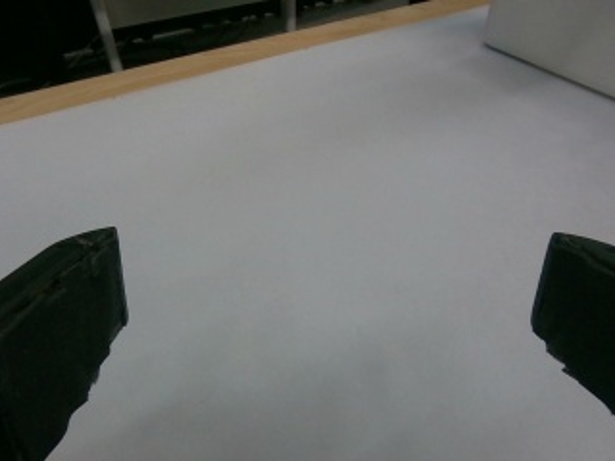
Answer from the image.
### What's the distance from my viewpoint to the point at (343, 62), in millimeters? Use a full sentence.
Looking through the camera, the point at (343, 62) is about 410 millimeters away.

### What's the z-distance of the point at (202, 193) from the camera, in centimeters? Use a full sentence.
Measured from the camera, the point at (202, 193) is 27 centimeters away.

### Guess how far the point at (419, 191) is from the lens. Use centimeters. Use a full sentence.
Relative to the camera, the point at (419, 191) sits at a depth of 28 centimeters.

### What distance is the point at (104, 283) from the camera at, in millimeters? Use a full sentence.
Measured from the camera, the point at (104, 283) is 79 millimeters away.

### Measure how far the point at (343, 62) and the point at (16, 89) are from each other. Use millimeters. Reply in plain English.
Straight-line distance, the point at (343, 62) to the point at (16, 89): 1654 millimeters.

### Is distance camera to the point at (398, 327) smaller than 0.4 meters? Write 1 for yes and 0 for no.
1

